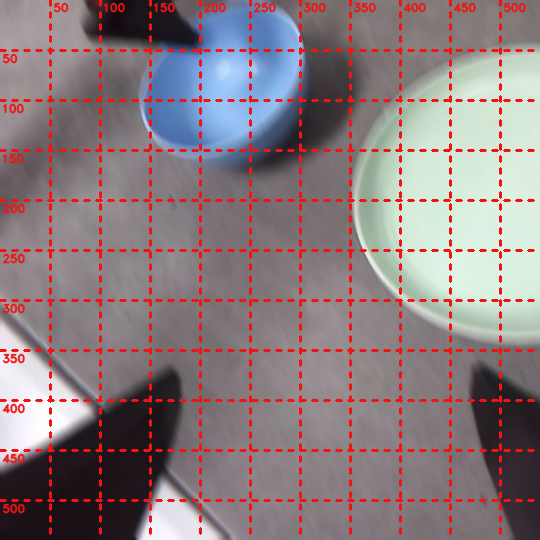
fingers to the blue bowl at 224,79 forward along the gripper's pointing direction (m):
0.370
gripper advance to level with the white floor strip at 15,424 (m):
0.219
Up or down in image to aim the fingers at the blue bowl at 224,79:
up
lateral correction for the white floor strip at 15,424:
left
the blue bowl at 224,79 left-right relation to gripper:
left
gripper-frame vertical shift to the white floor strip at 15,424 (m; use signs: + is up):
-0.186
